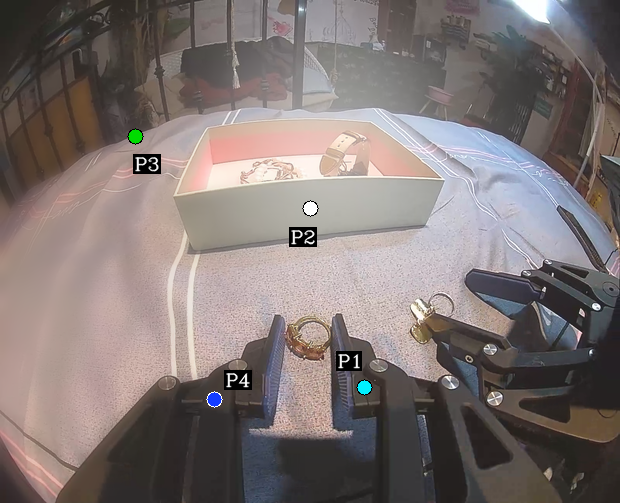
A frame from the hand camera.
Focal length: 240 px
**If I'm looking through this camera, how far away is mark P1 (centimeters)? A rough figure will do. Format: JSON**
{"estimate_cm": 7}

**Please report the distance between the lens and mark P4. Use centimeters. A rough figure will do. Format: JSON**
{"estimate_cm": 6}

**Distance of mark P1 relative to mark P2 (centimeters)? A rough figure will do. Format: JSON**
{"estimate_cm": 12}

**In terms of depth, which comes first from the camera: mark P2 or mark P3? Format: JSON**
{"estimate": "mark P2"}

